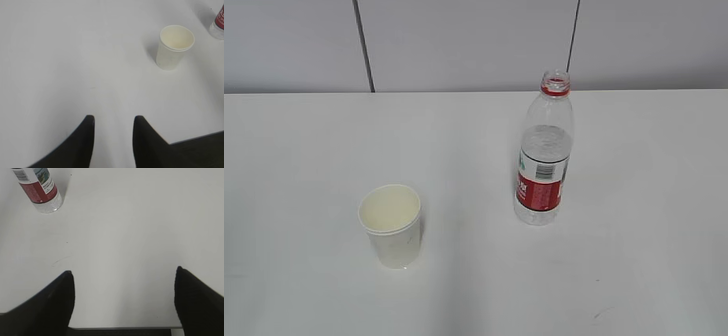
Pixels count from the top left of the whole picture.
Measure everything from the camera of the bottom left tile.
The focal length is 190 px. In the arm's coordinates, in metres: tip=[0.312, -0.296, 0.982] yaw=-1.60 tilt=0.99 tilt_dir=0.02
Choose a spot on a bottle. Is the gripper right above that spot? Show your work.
Bottle: at (37, 183)
Where the gripper would land: (132, 331)
Error right in the image ~ -0.178 m
Error up in the image ~ 0.262 m
Image right, in the arm's axes = (cos(yaw), sin(yaw)) = (cos(-1.60), sin(-1.60)) = (-0.029, -1.000)
Image up, in the arm's axes = (-sin(yaw), cos(yaw)) = (1.000, -0.029)
Move = error right * image right + error up * image up = -0.178 * (-0.029, -1.000) + 0.262 * (1.000, -0.029) = (0.267, 0.170) m
Goal = tip + move = (0.312, -0.296) + (0.267, 0.170) = (0.579, -0.126) m
Distance to move = sqrt(0.267**2 + 0.170**2) = 0.317 m
Lined up (within 0.02 m)? 0.317 >= 0.02, so no
